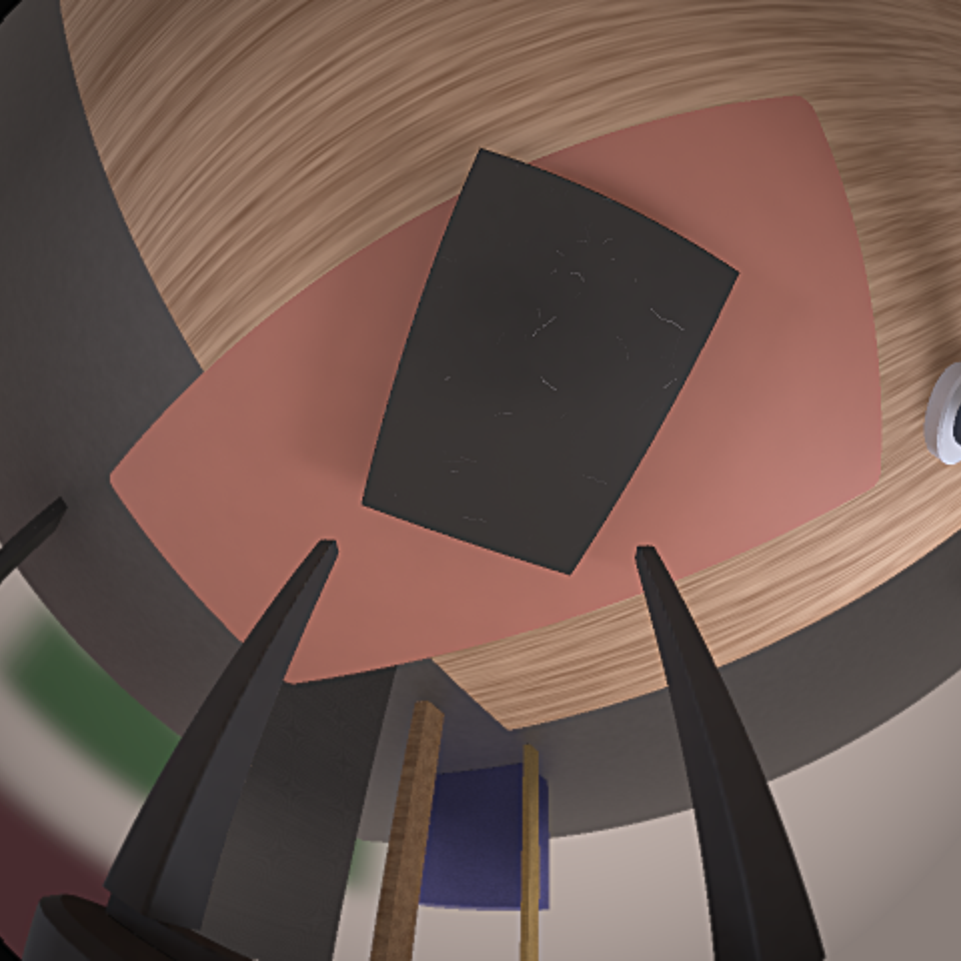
Q: Is the box @ column 539, row 363 left or right of the robot hand?
A: right
Q: what's the side-to-side gap from the fingers to point column 423, row 547
Report lengths in centimeters.
A: left by 5.6 cm
Q: which direction should the robot hand go, and how much, to face point column 679, row 563 straight on
Report lengths in centimeters.
A: right by 13.4 cm / down by 12.4 cm
Q: Estimate the left/right move needed to align the gripper with point column 759, row 83. Report lengths in centimeters.
A: right by 15.0 cm
